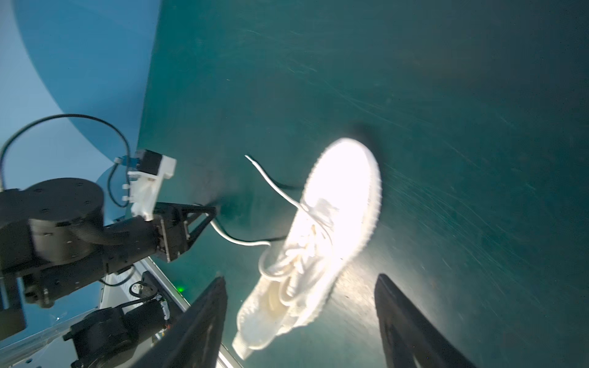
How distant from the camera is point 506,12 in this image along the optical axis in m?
0.189

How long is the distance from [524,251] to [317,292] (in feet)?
0.658

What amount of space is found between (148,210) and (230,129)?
16.6 centimetres

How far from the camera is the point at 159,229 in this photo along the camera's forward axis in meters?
0.282

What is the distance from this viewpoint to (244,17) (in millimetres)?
346

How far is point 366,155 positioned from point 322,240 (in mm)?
100

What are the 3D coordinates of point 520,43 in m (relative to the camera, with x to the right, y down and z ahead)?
(0.201, -0.105, 0.184)

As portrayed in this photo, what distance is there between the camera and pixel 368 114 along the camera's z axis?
248mm

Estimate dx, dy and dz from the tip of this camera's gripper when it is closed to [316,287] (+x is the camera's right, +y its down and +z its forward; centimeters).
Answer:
(2.5, 8.0, 14.9)

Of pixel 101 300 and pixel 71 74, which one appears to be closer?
pixel 71 74

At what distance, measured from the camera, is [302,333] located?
0.293 metres

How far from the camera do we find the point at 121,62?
18.83 inches

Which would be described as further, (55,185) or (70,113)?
(70,113)

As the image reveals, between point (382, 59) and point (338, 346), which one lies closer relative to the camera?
point (382, 59)

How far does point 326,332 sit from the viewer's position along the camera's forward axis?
0.275 meters

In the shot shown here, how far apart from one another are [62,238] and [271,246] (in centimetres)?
22.4

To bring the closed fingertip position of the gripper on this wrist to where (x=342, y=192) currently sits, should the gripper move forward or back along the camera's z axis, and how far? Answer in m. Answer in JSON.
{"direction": "forward", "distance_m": 0.138}

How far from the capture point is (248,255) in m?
0.341

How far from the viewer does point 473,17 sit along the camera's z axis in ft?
0.657

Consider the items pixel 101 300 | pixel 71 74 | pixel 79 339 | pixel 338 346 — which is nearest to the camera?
pixel 338 346

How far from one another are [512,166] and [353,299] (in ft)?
0.690

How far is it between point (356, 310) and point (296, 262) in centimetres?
10.4

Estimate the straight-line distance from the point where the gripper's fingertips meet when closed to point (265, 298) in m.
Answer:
0.161

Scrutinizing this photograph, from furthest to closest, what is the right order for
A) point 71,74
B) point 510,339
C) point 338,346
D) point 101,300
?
point 101,300 → point 71,74 → point 338,346 → point 510,339

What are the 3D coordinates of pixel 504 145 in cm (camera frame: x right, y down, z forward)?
(19.1, -2.0, 19.0)

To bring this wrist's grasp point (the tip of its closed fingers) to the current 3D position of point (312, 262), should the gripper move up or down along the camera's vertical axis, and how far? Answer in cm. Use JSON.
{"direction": "down", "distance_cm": 4.8}

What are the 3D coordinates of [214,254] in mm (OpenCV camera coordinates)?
(-154, 149, 385)
